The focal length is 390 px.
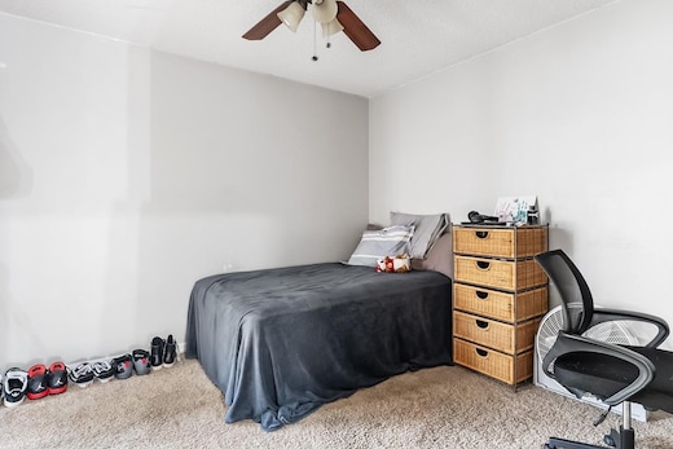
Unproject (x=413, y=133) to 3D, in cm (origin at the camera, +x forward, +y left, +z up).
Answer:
(364, -74, 87)

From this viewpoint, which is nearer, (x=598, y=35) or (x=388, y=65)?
(x=598, y=35)

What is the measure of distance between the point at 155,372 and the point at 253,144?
1917 mm

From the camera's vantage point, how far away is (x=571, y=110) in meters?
2.45

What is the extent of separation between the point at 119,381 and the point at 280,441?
140cm

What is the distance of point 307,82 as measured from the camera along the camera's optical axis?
3.65 m

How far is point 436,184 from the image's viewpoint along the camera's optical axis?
343 cm

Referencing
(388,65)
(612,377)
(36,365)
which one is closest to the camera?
(612,377)

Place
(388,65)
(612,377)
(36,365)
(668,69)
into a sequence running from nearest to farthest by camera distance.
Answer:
(612,377) → (668,69) → (36,365) → (388,65)

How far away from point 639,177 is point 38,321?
3822 mm

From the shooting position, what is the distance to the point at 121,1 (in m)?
2.31

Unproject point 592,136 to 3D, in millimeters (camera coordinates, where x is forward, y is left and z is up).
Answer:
(2350, -1609, 555)

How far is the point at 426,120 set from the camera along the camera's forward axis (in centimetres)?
351

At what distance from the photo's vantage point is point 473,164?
3.10 metres

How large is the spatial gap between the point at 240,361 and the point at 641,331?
2.25 metres

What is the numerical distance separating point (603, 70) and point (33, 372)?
3965mm

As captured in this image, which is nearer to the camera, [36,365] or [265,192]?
[36,365]

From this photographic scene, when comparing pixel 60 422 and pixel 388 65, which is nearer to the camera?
pixel 60 422

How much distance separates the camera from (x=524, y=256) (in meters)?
2.38

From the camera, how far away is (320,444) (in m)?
1.87

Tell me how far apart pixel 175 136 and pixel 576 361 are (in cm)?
297

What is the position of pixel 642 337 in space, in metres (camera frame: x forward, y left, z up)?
(2.14, -1.74, -0.64)

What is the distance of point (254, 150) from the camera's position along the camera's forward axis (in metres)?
3.42
